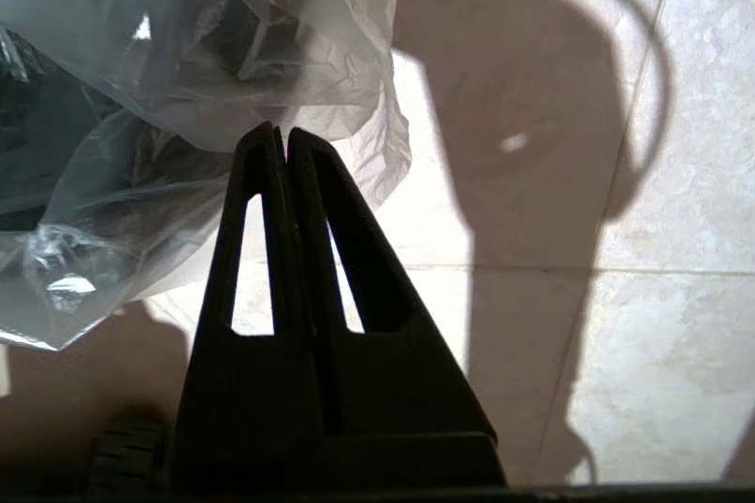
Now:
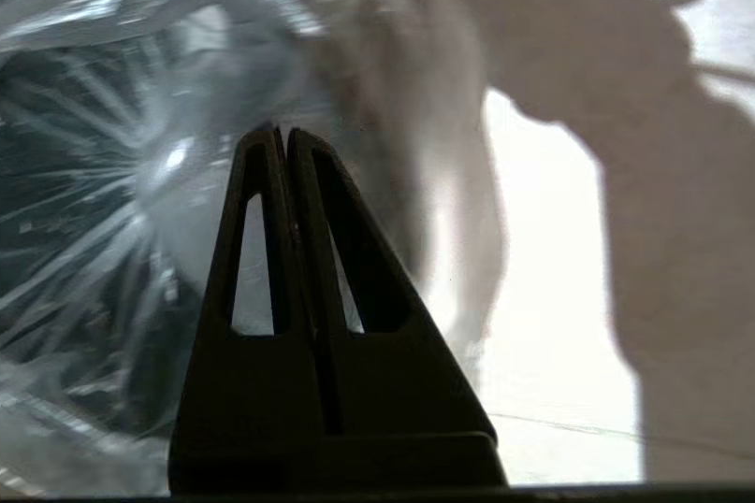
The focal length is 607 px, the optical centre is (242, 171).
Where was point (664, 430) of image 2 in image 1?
[487, 257]
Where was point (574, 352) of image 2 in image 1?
[412, 191]
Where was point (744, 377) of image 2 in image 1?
[553, 197]
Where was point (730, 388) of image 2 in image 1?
[542, 209]
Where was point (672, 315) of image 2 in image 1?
[498, 144]
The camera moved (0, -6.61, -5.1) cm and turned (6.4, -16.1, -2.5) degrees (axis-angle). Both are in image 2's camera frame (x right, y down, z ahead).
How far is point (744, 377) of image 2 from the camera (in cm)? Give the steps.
Match in image 1: (553, 197)
Lens distortion: too large to triangulate
Depth by eye ≈ 42.7 cm
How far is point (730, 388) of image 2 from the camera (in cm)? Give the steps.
Match in image 1: (542, 209)
Lens distortion: too large to triangulate
Depth by eye ≈ 43.3 cm
